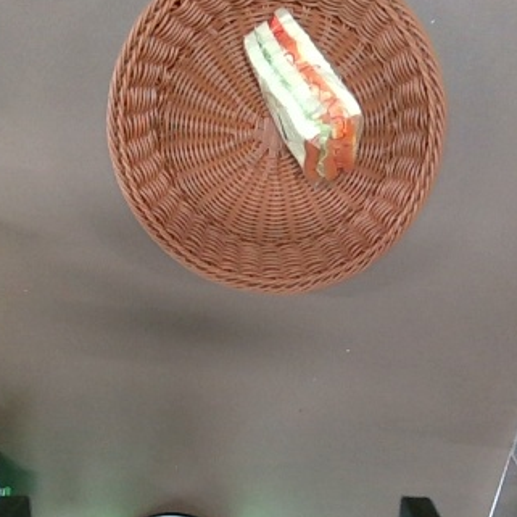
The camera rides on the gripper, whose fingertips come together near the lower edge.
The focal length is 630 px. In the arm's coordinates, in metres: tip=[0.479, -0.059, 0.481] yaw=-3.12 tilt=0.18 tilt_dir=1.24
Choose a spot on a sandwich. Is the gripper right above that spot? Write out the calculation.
Sandwich: at (303, 92)
Spot straight below the gripper: (280, 202)
Offset right in the image: about 0.022 m
Offset up in the image: about 0.102 m
Image right, in the arm's axes = (cos(yaw), sin(yaw)) = (cos(-3.12), sin(-3.12)) = (-1.000, -0.022)
Image up, in the arm's axes = (-sin(yaw), cos(yaw)) = (0.022, -1.000)
Move = offset right * image right + offset up * image up = 0.022 * (-1.000, -0.022) + 0.102 * (0.022, -1.000) = (-0.020, -0.102) m
New position = tip + move = (0.479, -0.059) + (-0.020, -0.102) = (0.459, -0.161) m
Distance to move = sqrt((-0.020)^2 + (-0.102)^2) = 0.104 m
Lined up (within 0.02 m)? 0.104 >= 0.02, so no
